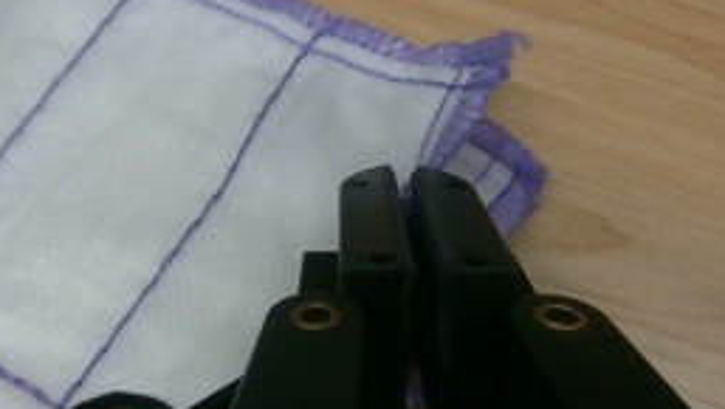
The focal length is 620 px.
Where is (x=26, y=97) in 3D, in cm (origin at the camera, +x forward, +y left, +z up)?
(14.0, 7.9, 2.5)

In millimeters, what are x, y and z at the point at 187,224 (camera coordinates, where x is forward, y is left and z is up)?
(124, 36, -4)

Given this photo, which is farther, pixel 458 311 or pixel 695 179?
pixel 695 179

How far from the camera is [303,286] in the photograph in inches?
3.28

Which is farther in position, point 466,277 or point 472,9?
point 472,9

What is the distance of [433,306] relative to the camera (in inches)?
3.05

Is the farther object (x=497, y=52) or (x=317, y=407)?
(x=497, y=52)

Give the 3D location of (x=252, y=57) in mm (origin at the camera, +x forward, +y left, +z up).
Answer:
(144, 26, 35)

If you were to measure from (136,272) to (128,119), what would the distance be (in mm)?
38

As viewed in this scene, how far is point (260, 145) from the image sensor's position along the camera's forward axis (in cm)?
12.3

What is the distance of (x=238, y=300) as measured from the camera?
0.10 m

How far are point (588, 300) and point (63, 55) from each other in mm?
131

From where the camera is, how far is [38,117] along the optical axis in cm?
13.7

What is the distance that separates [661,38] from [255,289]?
11.3 centimetres

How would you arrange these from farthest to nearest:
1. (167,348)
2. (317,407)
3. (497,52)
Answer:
(497,52)
(167,348)
(317,407)

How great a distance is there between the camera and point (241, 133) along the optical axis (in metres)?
0.13

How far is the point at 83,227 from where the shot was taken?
124mm

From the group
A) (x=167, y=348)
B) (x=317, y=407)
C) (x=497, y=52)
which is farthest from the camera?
(x=497, y=52)

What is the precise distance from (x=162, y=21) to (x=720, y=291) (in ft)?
0.45

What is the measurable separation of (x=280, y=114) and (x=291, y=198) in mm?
24

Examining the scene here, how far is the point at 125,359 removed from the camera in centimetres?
11.1

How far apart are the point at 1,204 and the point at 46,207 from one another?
1.0 cm

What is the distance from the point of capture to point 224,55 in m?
0.14
